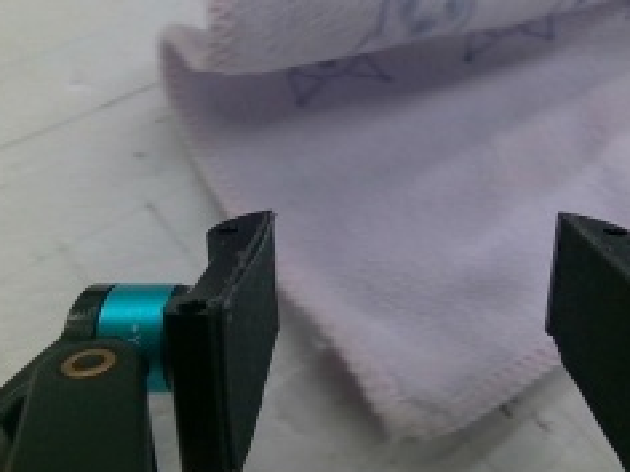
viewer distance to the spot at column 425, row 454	10.7 centimeters.
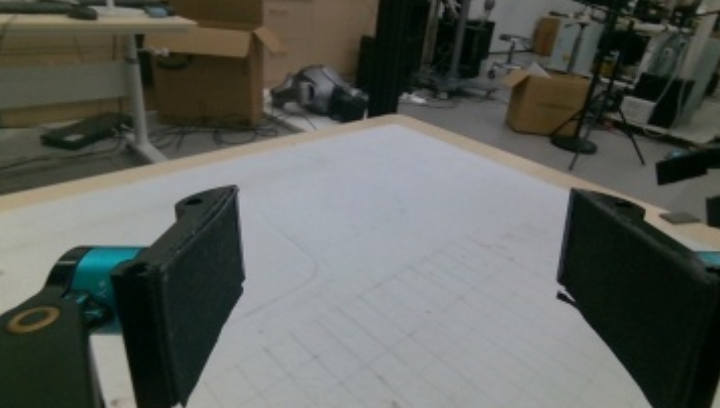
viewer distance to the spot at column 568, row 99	271.2 centimeters.
